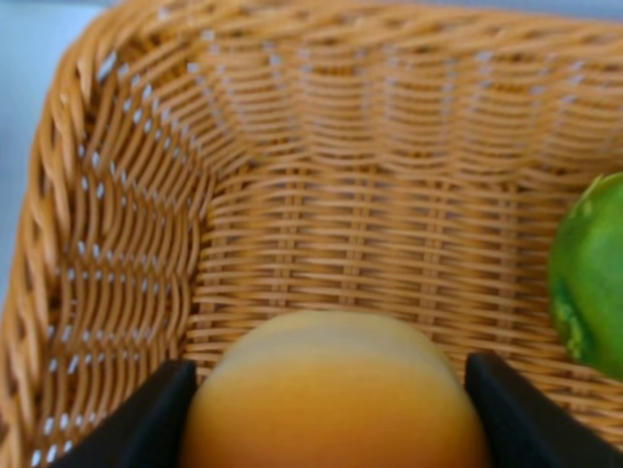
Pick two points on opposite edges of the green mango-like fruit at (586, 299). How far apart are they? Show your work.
Real size ~ 4.8 cm
Endpoints: (586, 190), (586, 365)
Apparent size = 365 - 190 = 175 px
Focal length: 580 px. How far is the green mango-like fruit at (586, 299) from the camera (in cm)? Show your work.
Distance = focal length * real size / apparent size = 580 * 4.8 / 175 = 15.9 cm
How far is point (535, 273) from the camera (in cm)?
19.7
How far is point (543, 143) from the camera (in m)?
0.19
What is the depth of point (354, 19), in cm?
15.4
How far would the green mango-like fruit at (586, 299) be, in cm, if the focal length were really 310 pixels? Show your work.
Distance = focal length * real size / apparent size = 310 * 4.8 / 175 = 8.5 cm
